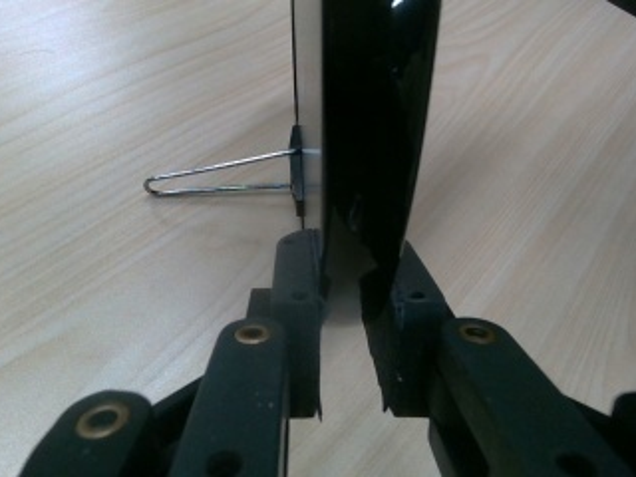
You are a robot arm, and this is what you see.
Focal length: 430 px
Comparing point [128, 356] and point [499, 88], the smaller distance from the camera belongs to point [128, 356].
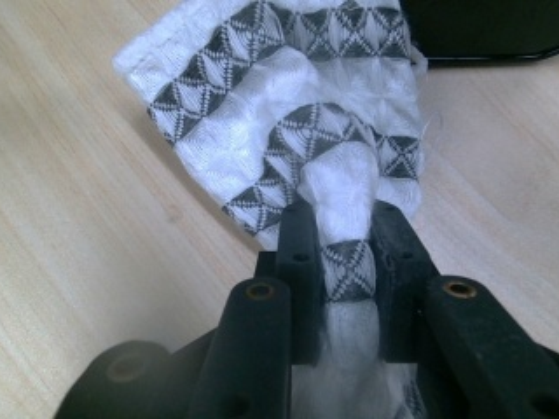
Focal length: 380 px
Comparing point [476, 210] and the patterned cloth at [303, 114], the smaller distance from the camera belongs to the patterned cloth at [303, 114].
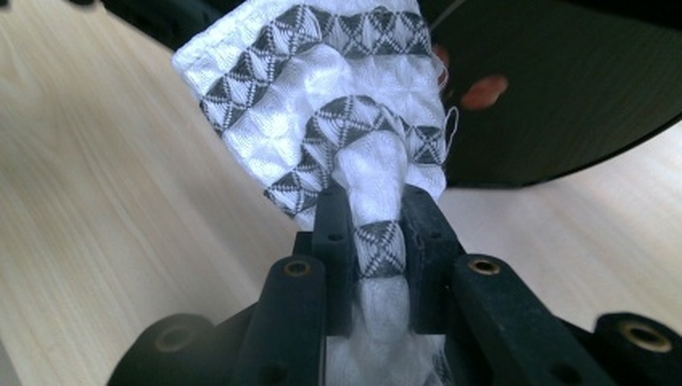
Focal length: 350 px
Comparing the soft white woven cloth at [322, 103] and point [129, 98], the smaller distance from the camera belongs to the soft white woven cloth at [322, 103].
